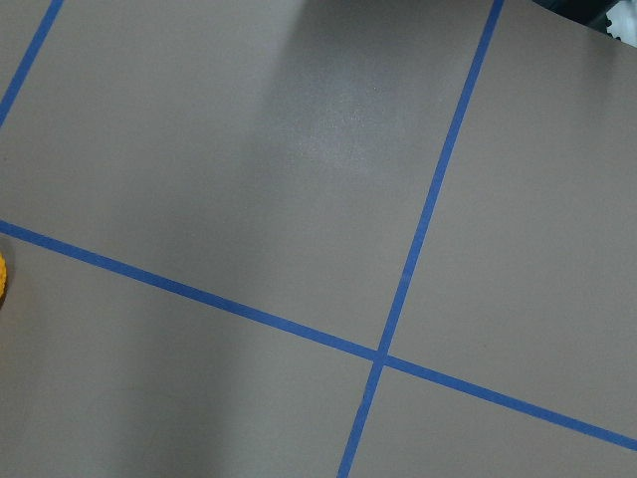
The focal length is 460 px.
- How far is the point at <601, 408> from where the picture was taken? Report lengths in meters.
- approximately 0.446 m
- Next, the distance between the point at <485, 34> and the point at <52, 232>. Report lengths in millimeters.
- approximately 465 mm
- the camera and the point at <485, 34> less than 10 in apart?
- no
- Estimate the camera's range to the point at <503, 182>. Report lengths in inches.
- approximately 18.1 in
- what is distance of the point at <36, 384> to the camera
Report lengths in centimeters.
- approximately 39.1 cm
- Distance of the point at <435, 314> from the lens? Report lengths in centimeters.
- approximately 43.7 cm
